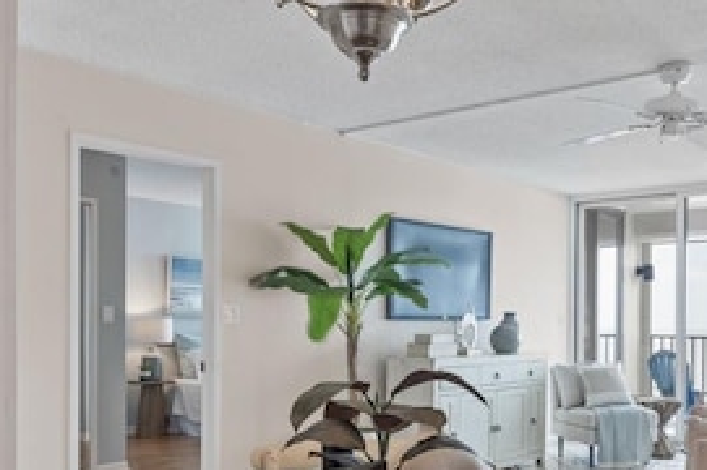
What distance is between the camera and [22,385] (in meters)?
3.67

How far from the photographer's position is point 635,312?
812 cm

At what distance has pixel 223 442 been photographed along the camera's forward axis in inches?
173

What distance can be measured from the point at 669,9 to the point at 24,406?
3.19 metres

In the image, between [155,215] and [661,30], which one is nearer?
[661,30]

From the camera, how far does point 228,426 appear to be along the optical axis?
14.5 ft

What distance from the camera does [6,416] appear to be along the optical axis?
2.92 m

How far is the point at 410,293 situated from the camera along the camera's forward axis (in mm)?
4821

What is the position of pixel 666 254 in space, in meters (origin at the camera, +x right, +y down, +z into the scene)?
(3.17, 0.20, 7.76)

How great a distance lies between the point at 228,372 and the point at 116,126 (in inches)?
55.2

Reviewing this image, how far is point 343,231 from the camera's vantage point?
15.4 ft

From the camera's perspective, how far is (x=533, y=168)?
6.28 m

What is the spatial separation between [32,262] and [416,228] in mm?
2758

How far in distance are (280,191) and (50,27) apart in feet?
5.43

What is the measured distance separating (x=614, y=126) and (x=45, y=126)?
10.4 ft

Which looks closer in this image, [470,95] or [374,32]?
[374,32]

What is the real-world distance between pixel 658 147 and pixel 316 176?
7.71 feet

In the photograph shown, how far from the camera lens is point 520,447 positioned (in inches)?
227

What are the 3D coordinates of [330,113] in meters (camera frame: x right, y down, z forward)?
(-0.11, -0.68, 4.78)

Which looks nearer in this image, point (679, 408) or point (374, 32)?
point (374, 32)

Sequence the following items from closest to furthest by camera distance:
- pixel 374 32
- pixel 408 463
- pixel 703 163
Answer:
1. pixel 408 463
2. pixel 374 32
3. pixel 703 163

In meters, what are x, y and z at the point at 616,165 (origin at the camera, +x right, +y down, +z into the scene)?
(2.05, -0.52, 6.09)

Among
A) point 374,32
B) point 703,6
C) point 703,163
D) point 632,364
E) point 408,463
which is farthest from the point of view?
point 632,364
